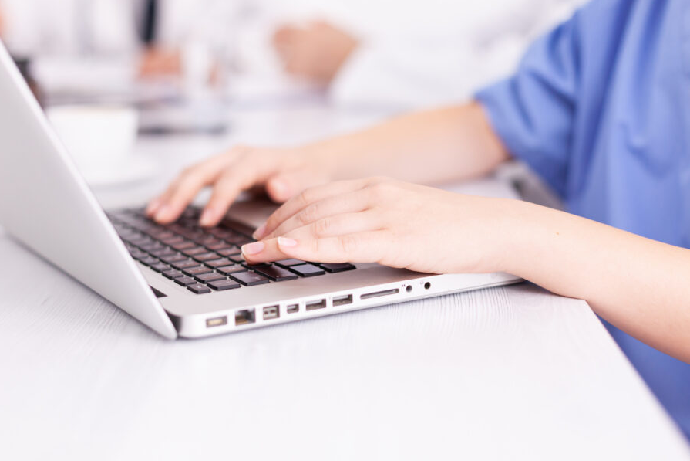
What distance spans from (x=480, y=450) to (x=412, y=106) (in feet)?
3.55

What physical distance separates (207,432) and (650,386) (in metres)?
0.47

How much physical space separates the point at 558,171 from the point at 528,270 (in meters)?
0.49

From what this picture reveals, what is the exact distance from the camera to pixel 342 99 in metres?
1.37

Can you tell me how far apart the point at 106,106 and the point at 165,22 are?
2444 mm

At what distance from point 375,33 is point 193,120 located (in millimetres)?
1278

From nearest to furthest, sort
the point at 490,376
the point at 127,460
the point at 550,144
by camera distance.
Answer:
the point at 127,460 < the point at 490,376 < the point at 550,144

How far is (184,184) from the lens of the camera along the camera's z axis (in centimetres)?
59

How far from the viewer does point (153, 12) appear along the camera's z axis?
10.9 ft

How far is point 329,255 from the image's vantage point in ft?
1.32

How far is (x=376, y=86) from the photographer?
1.32 m

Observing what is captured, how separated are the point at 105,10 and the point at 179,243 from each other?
3.09 metres

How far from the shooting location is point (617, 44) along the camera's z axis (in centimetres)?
76

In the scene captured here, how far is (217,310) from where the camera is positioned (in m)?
0.36

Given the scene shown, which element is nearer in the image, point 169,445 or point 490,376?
point 169,445

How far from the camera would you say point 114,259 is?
0.34 m

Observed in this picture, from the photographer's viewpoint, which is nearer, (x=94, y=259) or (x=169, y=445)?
(x=169, y=445)

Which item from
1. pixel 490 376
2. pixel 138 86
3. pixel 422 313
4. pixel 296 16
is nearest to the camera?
pixel 490 376

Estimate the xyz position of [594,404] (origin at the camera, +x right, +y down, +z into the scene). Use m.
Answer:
(0.11, 0.07, 0.30)

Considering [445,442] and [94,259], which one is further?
[94,259]

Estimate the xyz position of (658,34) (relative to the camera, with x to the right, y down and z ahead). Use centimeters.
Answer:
(32, -20, 70)

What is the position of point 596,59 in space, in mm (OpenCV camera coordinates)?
(277, -188, 765)

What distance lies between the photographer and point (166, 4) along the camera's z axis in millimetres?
3313
